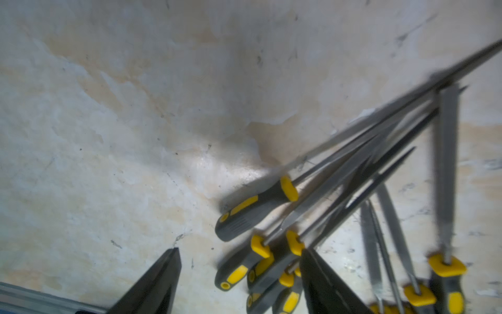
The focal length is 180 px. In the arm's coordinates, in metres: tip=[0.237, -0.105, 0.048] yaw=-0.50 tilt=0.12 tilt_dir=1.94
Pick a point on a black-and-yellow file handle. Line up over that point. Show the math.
Black-and-yellow file handle: pixel (236, 221)
Going straight down, the gripper lands at: (247, 224)
Error right in the picture ≈ -0.008 m
Error up in the picture ≈ 0.002 m
Picture right, in the arm's axes = (cos(yaw), sin(yaw)) = (cos(-0.50), sin(-0.50)) = (0.878, -0.479)
Picture up, in the arm's axes = (-sin(yaw), cos(yaw)) = (0.479, 0.878)
Move = error right × picture right + error up × picture up = -0.008 × (0.878, -0.479) + 0.002 × (0.479, 0.878) = (-0.006, 0.006) m
Goal = tip + move = (0.237, -0.105) + (-0.006, 0.006) = (0.231, -0.099) m
Distance to move = √((-0.006)² + 0.006²) = 0.008 m
Lined up before moving (within 0.02 m)? 0.008 < 0.02, so yes
